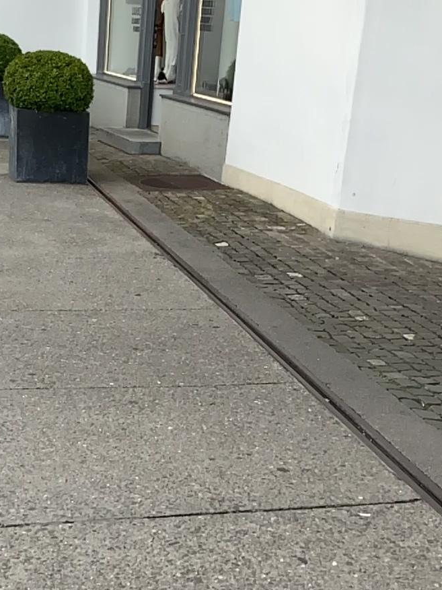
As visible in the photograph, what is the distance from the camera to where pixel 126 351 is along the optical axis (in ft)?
14.9

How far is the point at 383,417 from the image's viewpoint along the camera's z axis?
3997mm

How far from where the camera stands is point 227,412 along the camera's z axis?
3.96 meters

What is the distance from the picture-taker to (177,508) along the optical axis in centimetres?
317

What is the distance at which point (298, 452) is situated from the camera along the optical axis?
3.65 metres

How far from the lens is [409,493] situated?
134 inches
